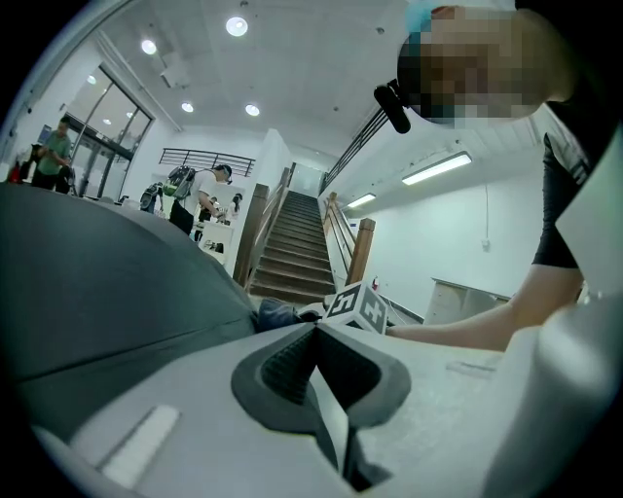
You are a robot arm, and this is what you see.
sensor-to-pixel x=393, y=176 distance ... 262 cm
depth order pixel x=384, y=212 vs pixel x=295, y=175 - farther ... pixel x=295, y=175
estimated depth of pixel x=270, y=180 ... 216 cm
